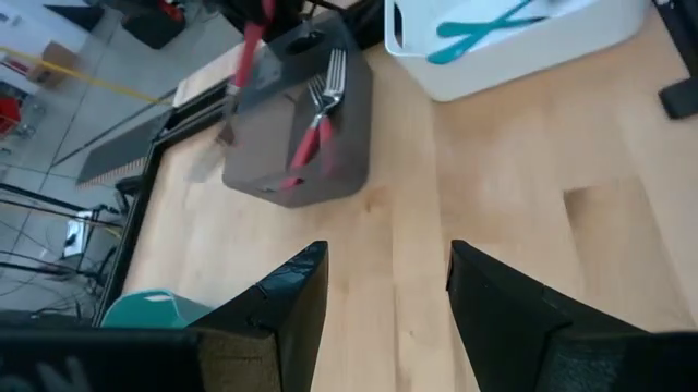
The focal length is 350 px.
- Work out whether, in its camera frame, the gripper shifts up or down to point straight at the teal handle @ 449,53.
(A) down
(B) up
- B
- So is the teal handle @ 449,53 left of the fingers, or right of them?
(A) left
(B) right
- B
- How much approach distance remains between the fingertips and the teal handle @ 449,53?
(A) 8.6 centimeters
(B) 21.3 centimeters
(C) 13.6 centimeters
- B
